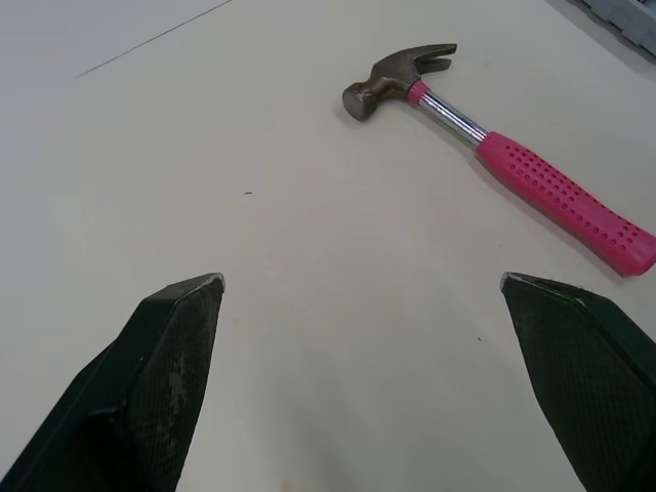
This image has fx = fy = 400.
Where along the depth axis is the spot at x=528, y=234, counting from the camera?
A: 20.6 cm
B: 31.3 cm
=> A
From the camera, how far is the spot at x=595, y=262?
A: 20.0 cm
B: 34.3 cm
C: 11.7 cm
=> A
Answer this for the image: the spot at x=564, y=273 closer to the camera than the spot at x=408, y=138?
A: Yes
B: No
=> A
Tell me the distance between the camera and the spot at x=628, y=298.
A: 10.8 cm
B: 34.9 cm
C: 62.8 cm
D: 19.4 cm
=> D
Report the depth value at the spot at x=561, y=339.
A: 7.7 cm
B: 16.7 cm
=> A
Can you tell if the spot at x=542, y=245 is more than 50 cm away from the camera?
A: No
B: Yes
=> A
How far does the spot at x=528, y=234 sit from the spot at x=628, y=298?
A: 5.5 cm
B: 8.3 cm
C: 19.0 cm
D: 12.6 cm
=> A
